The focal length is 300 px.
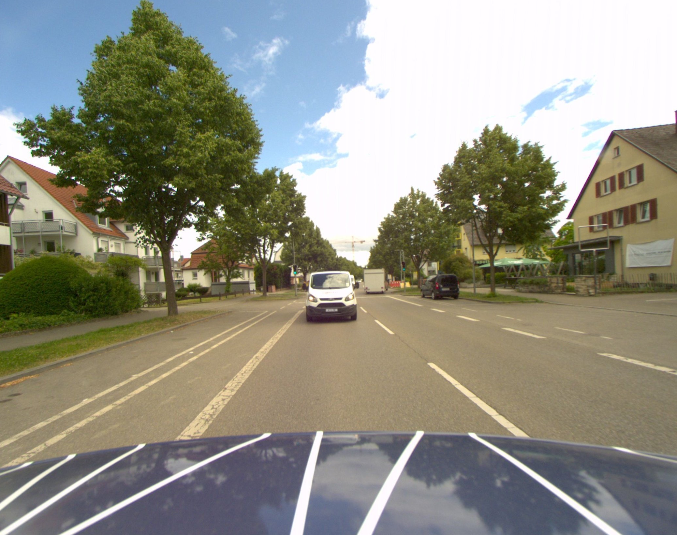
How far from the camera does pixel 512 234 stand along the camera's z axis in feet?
67.5

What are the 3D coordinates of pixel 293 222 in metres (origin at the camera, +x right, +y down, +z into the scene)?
(-4.26, -4.02, 27.20)

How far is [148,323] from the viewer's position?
37.3ft

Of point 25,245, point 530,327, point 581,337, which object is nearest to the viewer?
point 581,337

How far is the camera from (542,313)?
525 inches

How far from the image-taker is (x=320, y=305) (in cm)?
1068

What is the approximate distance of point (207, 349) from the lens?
24.7 feet

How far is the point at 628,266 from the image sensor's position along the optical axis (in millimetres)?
23160

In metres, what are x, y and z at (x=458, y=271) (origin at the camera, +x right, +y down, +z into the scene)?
(13.53, 0.48, 34.93)

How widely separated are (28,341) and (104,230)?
22743 mm

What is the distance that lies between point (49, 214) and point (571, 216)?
48649mm

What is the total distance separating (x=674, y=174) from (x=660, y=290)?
8.26 meters

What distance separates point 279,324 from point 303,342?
390 cm

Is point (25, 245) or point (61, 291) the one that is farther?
point (25, 245)

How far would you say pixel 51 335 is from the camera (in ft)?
29.6

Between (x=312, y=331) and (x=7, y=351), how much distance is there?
8135mm

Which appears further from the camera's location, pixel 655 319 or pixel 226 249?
pixel 226 249

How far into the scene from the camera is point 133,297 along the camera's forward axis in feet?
44.6

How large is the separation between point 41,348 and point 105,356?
198cm

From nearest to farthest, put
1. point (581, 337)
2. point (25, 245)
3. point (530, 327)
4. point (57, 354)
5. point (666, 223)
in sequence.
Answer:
point (57, 354)
point (581, 337)
point (530, 327)
point (666, 223)
point (25, 245)

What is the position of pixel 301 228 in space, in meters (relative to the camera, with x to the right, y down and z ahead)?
(-3.74, -3.72, 28.86)

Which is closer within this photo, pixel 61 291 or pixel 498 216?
pixel 61 291

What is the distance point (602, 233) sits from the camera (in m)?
25.9
